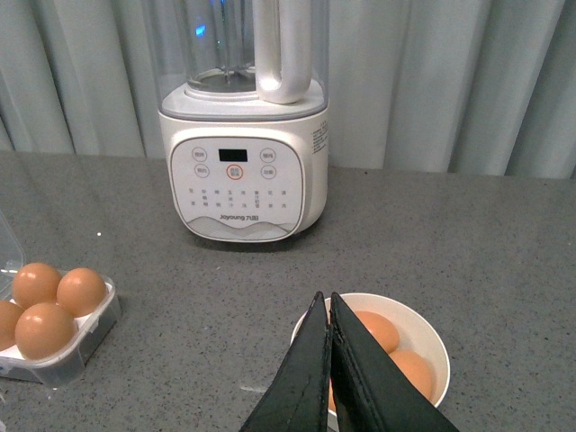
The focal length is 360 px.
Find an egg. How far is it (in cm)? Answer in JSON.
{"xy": [83, 290], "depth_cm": 32.4}
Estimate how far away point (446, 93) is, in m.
0.588
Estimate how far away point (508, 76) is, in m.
0.574
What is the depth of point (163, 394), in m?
0.292
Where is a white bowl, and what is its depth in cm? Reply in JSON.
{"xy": [418, 337], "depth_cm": 29.2}
